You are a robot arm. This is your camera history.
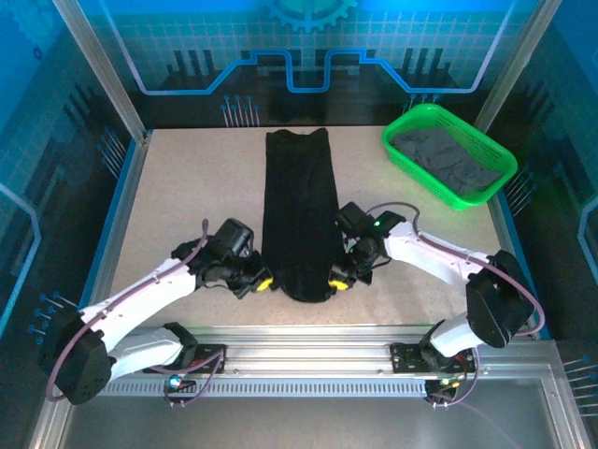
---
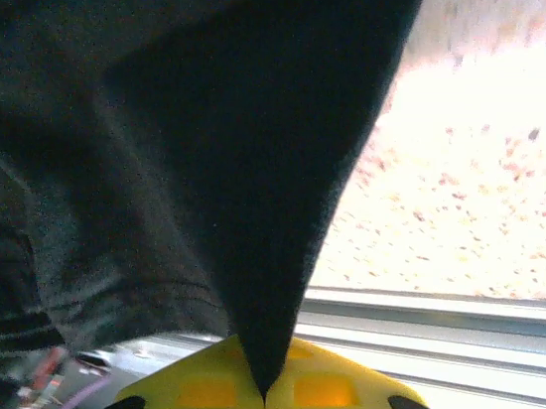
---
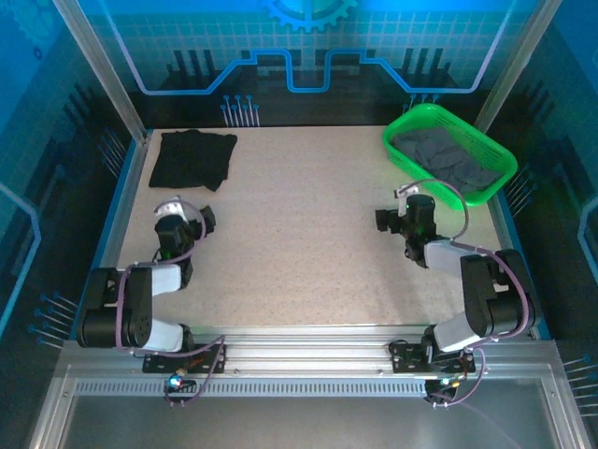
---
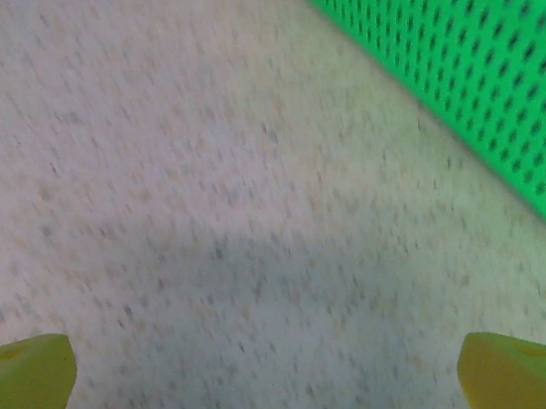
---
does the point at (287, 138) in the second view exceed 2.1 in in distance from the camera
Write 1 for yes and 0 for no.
1
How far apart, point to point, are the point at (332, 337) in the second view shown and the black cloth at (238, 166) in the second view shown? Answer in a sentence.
I get 5.6 in.
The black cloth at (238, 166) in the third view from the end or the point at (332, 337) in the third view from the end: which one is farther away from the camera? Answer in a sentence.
That would be the point at (332, 337) in the third view from the end.
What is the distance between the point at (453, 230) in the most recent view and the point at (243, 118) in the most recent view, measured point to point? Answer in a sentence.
The distance is about 4.7 in.
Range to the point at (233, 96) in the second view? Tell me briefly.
Around 5.3 in.
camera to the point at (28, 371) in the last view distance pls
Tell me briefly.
2.9 in from the camera.
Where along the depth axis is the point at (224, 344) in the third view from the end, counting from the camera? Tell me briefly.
Depth: 3.2 in.
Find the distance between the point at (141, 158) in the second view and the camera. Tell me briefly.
Somewhere near 6.1 in.
